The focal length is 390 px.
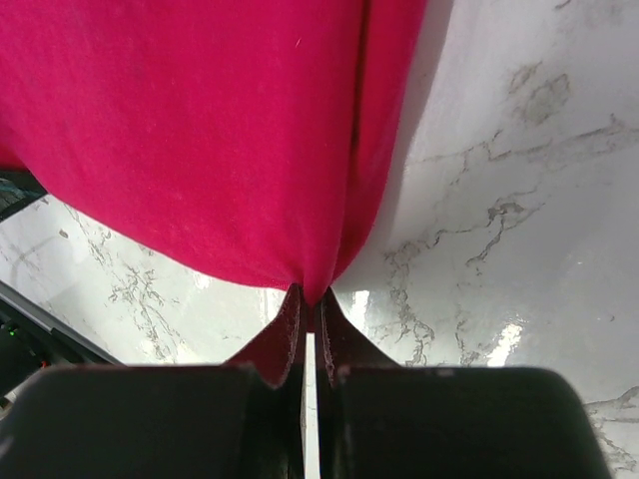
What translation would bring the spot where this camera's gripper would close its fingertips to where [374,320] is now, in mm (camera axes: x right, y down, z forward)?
(24, 10, 1)

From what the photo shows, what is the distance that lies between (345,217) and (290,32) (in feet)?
0.17

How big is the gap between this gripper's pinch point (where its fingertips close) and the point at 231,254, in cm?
3.6

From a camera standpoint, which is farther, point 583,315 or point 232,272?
point 232,272

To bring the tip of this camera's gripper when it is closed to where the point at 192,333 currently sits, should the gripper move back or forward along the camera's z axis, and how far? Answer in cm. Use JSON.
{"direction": "forward", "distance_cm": 8.9}

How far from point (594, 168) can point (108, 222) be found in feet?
0.64

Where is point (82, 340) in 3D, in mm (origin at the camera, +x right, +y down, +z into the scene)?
(-227, 97, 374)

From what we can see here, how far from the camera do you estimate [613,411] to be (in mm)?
117

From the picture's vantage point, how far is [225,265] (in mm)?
160

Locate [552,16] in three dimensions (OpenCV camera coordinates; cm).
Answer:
(4.8, -4.5, 7.8)

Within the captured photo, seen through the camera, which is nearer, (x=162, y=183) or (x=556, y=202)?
(x=556, y=202)

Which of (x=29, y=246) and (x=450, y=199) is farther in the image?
(x=29, y=246)

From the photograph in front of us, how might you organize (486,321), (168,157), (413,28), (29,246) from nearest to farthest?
(413,28) → (486,321) → (168,157) → (29,246)

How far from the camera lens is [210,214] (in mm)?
149

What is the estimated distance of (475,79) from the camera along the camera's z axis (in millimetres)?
91

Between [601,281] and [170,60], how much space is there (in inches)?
5.52

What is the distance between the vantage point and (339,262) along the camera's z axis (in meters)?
0.13

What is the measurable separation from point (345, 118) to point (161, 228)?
10.3 cm

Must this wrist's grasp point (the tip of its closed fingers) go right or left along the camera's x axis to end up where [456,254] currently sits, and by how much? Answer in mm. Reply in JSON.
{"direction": "right", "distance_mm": 44}

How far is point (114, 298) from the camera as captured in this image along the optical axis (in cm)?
27.5

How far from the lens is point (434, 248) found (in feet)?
0.39

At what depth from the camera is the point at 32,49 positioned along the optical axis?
6.19 inches

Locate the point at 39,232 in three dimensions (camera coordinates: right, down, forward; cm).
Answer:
(-20.4, -0.6, 28.4)

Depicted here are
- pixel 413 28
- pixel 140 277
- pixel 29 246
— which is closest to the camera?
pixel 413 28

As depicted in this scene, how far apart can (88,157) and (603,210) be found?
0.624 feet

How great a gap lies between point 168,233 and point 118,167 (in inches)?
1.36

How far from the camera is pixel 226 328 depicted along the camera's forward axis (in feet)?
0.70
